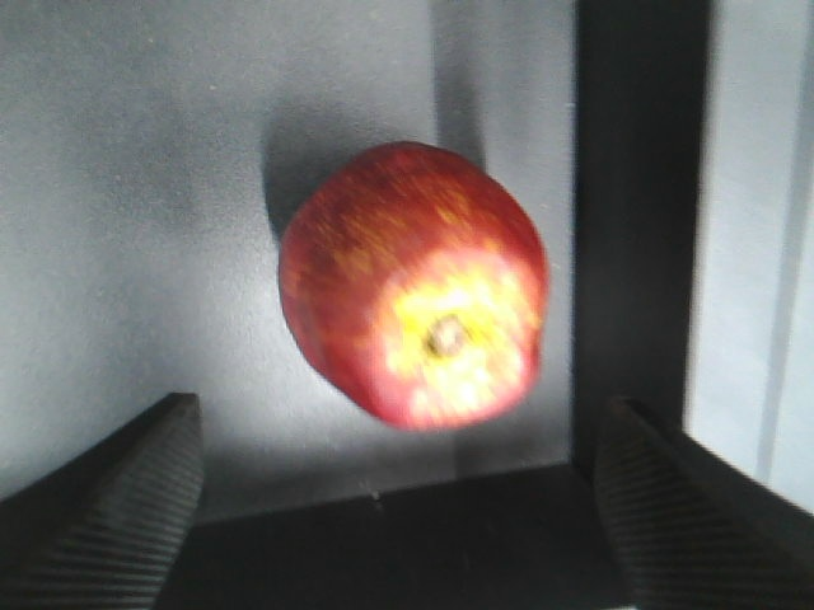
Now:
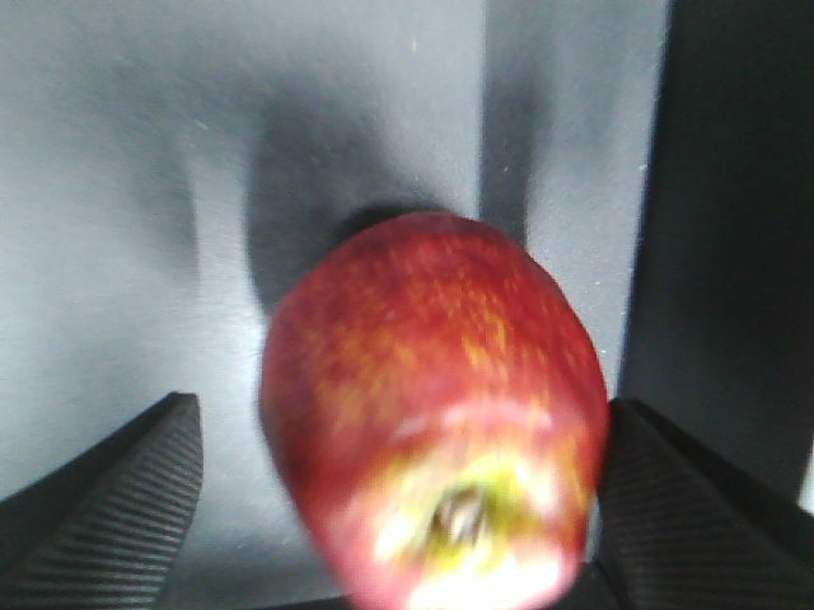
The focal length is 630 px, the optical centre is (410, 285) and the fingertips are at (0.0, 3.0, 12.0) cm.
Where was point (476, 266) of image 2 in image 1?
[441, 166]
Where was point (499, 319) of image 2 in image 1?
[461, 195]
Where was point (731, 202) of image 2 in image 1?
[636, 125]
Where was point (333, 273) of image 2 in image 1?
[334, 187]
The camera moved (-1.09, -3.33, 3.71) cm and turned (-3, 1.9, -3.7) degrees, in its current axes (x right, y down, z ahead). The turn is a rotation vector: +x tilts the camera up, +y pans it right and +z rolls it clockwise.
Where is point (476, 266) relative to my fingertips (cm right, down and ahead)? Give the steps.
Match in image 1: (441, 166)
Lens distortion: small
Without the rotation = (441, 166) rotated by (3, -1.9, 3.7) degrees = (429, 133)
Parallax in y = 133 - 266 = -133 px
Pixels from centre = 133 - 285 = -152 px
Depth = (focal length · move down - pixels from centre · move ahead) / parallax = (630 · (-3.33) - (-152) · 3.71) / (-133) = (-2097.9 - (-563.92)) / (-133) = -1533.98 / (-133) = 11.5 cm
Right of the camera = (x - centre x) · depth / focal length = (476 - 410) · 11.5 / 630 = 1.2 cm
Down from the camera = (y - centre y) · depth / focal length = (266 - 285) · 11.5 / 630 = -0.3 cm
Offset = (right, down, depth) - fingertips = (1.2, -0.3, 11.5) - (0.0, 3.0, 12.0) = (1.2, -3.3, -0.5) cm
Between the fingers? no
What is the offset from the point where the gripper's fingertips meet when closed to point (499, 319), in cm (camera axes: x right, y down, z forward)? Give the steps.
Match in image 1: (461, 195)
Lens distortion: small
Without the rotation = (461, 195) rotated by (3, -1.9, 3.7) degrees = (447, 164)
Parallax in y = 164 - 319 = -155 px
Pixels from centre = 164 - 285 = -121 px
Depth = (focal length · move down - pixels from centre · move ahead) / parallax = (630 · (-3.33) - (-121) · 3.71) / (-155) = (-2097.9 - (-448.91)) / (-155) = -1648.99 / (-155) = 10.6 cm
Right of the camera = (x - centre x) · depth / focal length = (499 - 410) · 10.6 / 630 = 1.5 cm
Down from the camera = (y - centre y) · depth / focal length = (319 - 285) · 10.6 / 630 = 0.6 cm
Offset = (right, down, depth) - fingertips = (1.5, 0.6, 10.6) - (0.0, 3.0, 12.0) = (1.5, -2.4, -1.4) cm
Between the fingers? no
